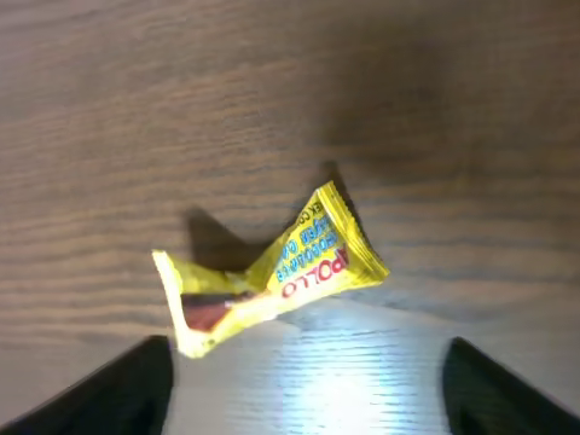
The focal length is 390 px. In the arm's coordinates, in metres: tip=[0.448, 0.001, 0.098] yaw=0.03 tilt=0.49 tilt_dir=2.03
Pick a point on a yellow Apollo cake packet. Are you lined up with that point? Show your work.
Yellow Apollo cake packet: pixel (319, 261)
Spot straight below the gripper: (342, 291)
Gap right in the image ≈ -0.010 m
Gap up in the image ≈ 0.013 m
Image right, in the arm's axes = (cos(yaw), sin(yaw)) = (cos(0.03), sin(0.03)) = (1.000, 0.030)
Image up, in the arm's axes = (-sin(yaw), cos(yaw)) = (-0.030, 1.000)
Move = gap right × image right + gap up × image up = -0.010 × (1.000, 0.030) + 0.013 × (-0.030, 1.000) = (-0.010, 0.013) m
Goal = tip + move = (0.448, 0.001) + (-0.010, 0.013) = (0.438, 0.014) m
Distance to move = √((-0.010)² + 0.013²) = 0.016 m
Lined up (within 0.02 m)? 0.016 < 0.02, so yes
